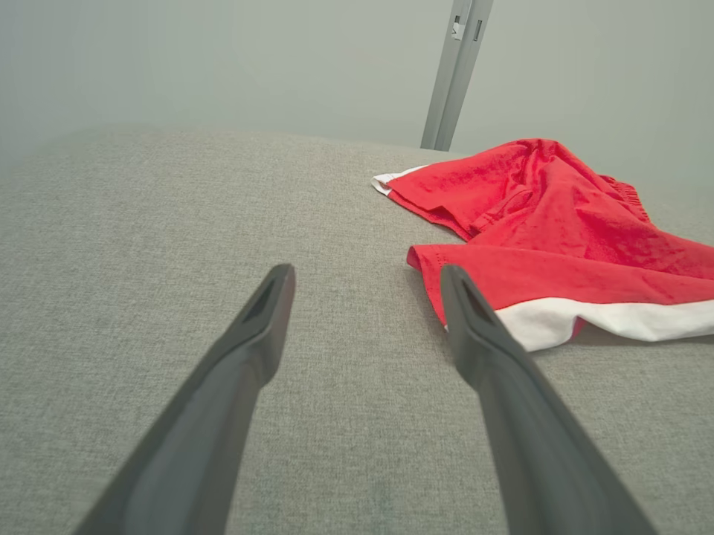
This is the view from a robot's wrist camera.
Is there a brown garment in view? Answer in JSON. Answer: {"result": false}
